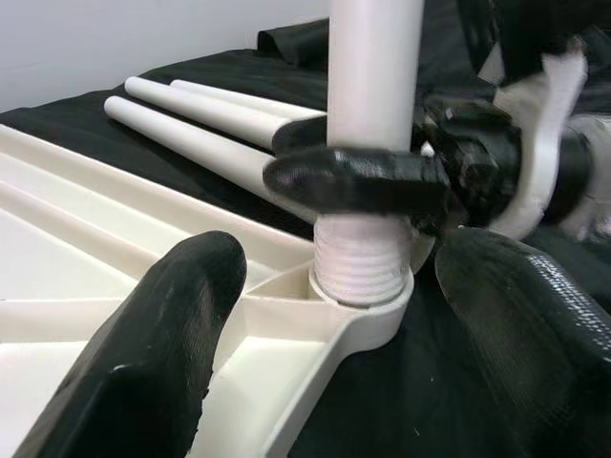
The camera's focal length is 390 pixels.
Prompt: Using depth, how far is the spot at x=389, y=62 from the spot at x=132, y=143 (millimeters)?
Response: 328 mm

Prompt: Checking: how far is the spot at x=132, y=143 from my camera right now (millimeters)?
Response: 387 mm

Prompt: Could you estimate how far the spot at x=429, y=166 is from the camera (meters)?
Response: 0.135 m

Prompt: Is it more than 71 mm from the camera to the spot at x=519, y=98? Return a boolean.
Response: true

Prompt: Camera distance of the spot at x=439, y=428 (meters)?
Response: 0.175 m

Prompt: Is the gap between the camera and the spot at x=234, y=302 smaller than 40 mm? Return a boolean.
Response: false

